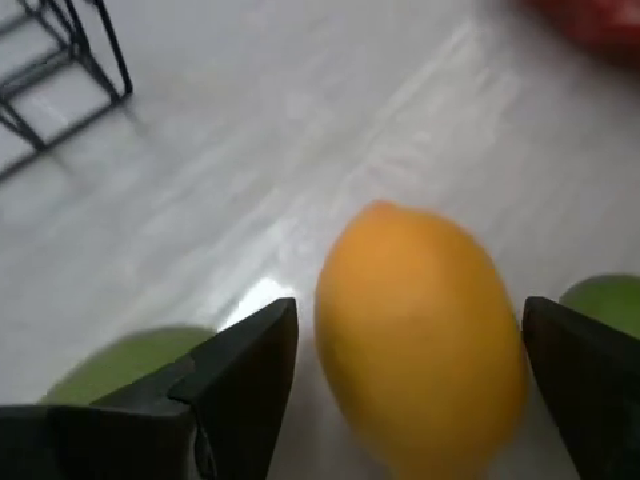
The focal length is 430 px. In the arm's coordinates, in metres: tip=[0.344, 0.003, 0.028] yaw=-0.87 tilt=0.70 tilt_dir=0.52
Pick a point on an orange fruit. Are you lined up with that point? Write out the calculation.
Orange fruit: at (419, 350)
Spot straight below the gripper: (410, 319)
Offset right in the picture: about -0.001 m
Offset up in the picture: about -0.009 m
Picture right, in the arm's axes = (cos(yaw), sin(yaw)) = (cos(-0.87), sin(-0.87)) = (0.645, -0.764)
Picture up, in the arm's axes = (-sin(yaw), cos(yaw)) = (0.764, 0.645)
Move = offset right * picture right + offset up * picture up = -0.001 * (0.645, -0.764) + (-0.009) * (0.764, 0.645) = (-0.008, -0.005) m
Target = tip + move = (0.344, 0.003) + (-0.008, -0.005) = (0.336, -0.002) m
Length of the move = sqrt((-0.008)^2 + (-0.005)^2) = 0.009 m
Lined up (within 0.02 m)? 0.009 < 0.02, so yes
